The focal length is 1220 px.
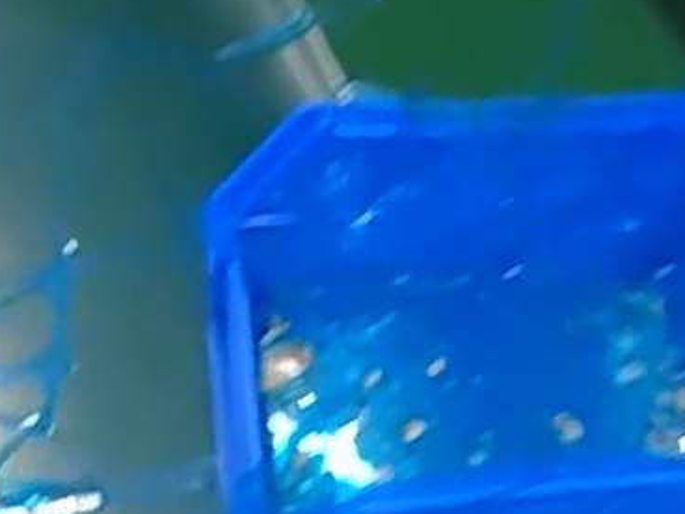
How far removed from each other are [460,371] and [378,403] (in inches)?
0.94

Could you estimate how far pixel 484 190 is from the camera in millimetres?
317

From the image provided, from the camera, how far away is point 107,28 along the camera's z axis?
1.489 ft

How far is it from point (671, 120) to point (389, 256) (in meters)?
0.079

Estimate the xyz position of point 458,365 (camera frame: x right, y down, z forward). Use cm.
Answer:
(3.0, 2.8, 31.7)

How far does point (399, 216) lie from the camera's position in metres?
0.320

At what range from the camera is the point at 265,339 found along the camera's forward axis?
324 mm

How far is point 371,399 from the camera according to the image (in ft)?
1.017

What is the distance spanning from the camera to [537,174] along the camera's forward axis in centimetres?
31.6

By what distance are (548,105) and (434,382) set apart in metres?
0.076

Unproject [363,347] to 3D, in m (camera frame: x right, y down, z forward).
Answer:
(0.006, 0.023, 0.318)

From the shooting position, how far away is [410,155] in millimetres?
307

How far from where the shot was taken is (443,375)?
0.315 meters

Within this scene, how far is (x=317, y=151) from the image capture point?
0.304 m

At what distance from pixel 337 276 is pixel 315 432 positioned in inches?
1.70

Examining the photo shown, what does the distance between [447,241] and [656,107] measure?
6.3 centimetres

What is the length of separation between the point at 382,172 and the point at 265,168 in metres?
0.030

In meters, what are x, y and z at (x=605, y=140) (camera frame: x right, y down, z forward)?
(0.067, -0.030, 0.312)
